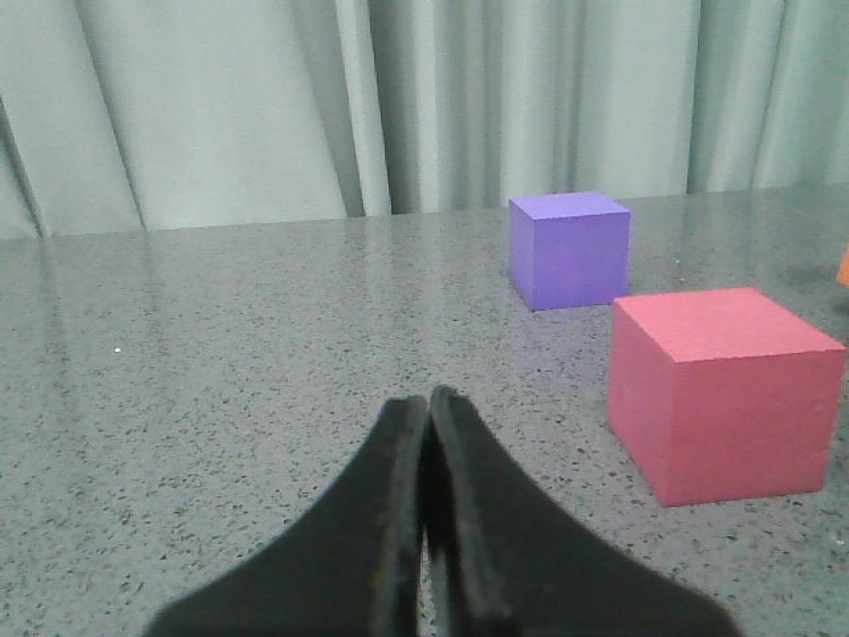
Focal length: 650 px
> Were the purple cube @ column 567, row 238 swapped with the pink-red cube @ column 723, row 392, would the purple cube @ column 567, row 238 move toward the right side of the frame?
yes
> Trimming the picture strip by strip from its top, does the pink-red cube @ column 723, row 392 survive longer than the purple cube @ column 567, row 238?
yes
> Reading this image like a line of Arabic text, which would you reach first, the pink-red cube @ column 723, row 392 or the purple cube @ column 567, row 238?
the pink-red cube
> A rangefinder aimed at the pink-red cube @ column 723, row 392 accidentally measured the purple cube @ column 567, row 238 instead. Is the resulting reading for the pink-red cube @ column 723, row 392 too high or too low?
too high
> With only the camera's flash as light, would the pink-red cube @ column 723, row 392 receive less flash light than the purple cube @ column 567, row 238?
no
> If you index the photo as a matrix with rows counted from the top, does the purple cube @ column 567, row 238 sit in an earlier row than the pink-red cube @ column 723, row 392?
yes
